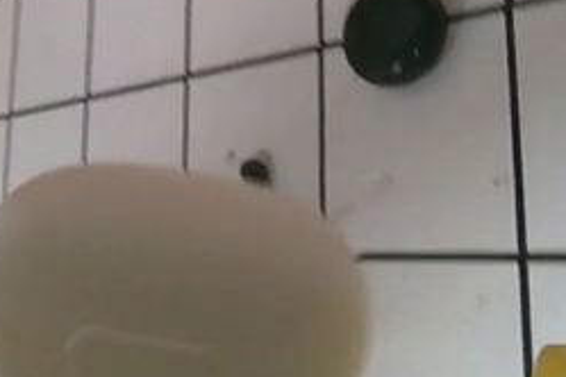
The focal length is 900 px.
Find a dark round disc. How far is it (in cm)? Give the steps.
Location: (396, 32)
Opposite edges: (344, 31), (446, 31)
Apparent size = 446 - 344 = 102 px
Physical size ≈ 4.6 cm
Distance = focal length * physical size / apparent size = 900 * 4.6 / 102 = 40.6 cm
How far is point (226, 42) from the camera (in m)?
0.494
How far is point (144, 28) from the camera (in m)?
0.554
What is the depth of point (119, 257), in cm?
8.8
